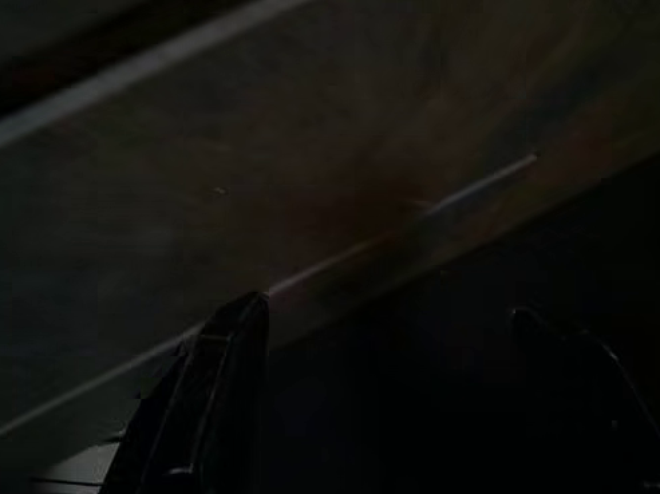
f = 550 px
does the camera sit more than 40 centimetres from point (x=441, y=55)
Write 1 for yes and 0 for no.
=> 0
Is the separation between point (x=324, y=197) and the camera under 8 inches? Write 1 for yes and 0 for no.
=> 0
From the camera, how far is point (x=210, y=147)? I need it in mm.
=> About 198 millimetres from the camera.
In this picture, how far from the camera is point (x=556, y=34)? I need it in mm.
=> It's 245 millimetres away.
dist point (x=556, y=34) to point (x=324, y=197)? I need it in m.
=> Roughly 0.136 metres in a straight line.
